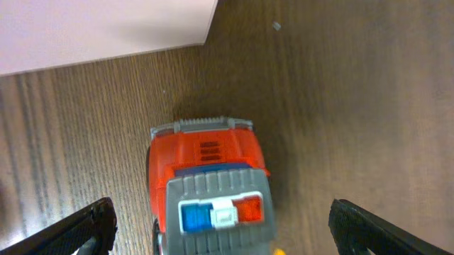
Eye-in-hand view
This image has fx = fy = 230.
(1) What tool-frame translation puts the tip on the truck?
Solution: 0.5 centimeters to the left, 1.3 centimeters up and 0.6 centimeters back to reach the truck.
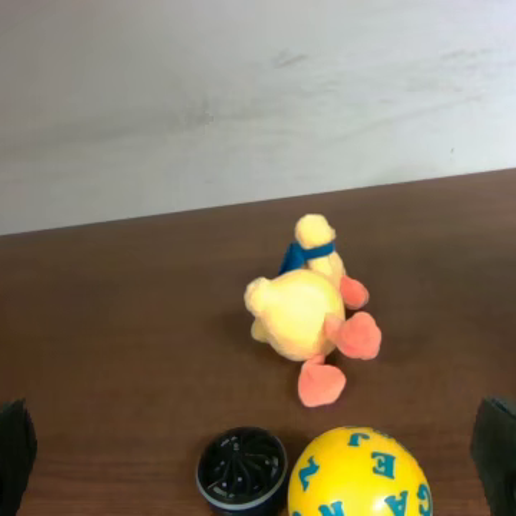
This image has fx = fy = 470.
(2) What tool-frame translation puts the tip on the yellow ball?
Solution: 4.7 centimeters to the right, 10.7 centimeters down and 7.3 centimeters forward to reach the yellow ball.
